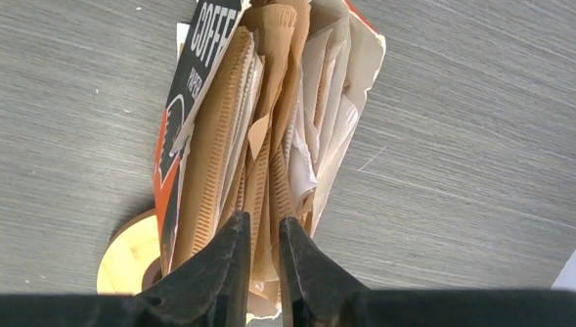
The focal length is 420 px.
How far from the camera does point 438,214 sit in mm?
359

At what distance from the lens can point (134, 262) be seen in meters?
0.285

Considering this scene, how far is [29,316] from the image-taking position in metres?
0.032

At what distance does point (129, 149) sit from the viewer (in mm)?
282

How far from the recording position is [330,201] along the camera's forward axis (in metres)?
0.331

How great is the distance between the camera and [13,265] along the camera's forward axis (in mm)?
292

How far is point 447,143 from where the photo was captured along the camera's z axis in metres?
0.336

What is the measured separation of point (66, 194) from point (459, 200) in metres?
0.304

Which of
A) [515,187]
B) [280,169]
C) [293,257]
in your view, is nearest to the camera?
[293,257]

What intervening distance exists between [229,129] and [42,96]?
173 millimetres

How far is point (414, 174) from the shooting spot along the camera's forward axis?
340 millimetres

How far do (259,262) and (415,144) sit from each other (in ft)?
0.678

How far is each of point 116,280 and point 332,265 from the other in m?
0.238

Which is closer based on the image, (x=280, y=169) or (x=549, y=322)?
(x=549, y=322)

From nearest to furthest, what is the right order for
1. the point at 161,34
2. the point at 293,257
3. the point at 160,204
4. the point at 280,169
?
the point at 293,257, the point at 280,169, the point at 160,204, the point at 161,34

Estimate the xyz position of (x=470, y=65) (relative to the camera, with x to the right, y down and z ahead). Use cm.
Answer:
(13.4, -7.2, 31.7)

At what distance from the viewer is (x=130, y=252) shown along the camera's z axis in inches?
11.07

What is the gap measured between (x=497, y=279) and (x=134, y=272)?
1.069ft

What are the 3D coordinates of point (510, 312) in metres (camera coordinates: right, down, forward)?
(0.018, 0.012, 0.034)

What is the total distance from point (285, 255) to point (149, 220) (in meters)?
0.187

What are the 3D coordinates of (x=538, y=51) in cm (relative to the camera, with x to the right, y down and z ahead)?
(18.9, -8.4, 32.5)

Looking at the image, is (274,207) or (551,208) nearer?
(274,207)
